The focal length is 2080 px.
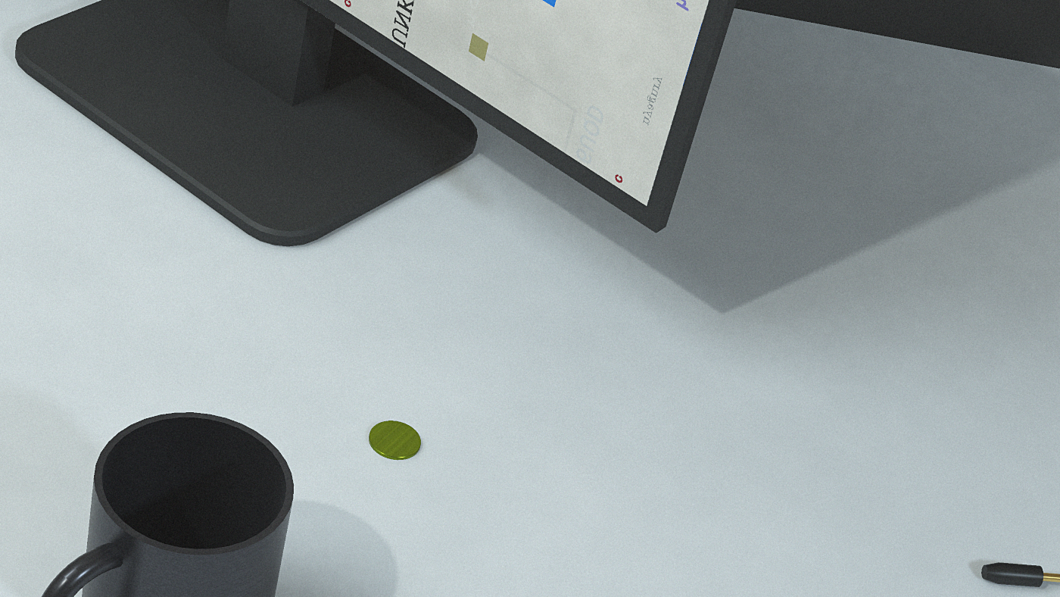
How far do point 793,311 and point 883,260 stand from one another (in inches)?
3.22

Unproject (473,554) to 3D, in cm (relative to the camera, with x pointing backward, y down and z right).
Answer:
(-92.4, 11.4, -2.5)

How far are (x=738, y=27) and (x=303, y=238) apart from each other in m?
0.39

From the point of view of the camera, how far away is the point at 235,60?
1.15 m

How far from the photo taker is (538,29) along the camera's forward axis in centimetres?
98.8

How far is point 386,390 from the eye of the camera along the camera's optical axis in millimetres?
994

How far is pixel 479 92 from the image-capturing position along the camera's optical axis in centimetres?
102.9

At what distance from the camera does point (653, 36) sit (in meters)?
0.94

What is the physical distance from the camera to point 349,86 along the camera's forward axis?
3.821ft

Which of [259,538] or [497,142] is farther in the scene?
[497,142]

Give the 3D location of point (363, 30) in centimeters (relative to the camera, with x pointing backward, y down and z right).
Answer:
(-106.5, -13.7, -8.6)

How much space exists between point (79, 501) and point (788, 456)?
34.2cm

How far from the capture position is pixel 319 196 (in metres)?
1.08

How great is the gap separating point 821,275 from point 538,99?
8.65 inches

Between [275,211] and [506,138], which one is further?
[506,138]

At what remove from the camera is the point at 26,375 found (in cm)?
95.2

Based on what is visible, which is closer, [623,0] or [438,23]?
[623,0]
